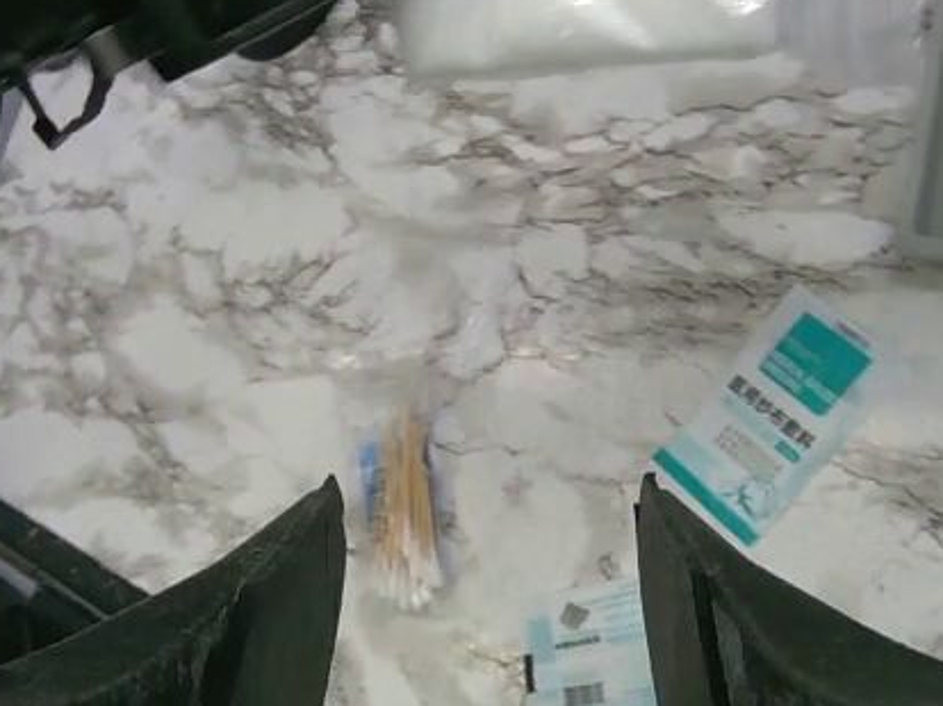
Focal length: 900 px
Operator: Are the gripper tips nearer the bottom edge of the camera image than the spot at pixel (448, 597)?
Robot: no
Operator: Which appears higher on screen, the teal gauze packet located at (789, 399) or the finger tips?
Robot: the teal gauze packet located at (789, 399)
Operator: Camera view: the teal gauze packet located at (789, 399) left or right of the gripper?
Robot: right
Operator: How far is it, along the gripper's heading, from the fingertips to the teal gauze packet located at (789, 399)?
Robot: 15.9 cm
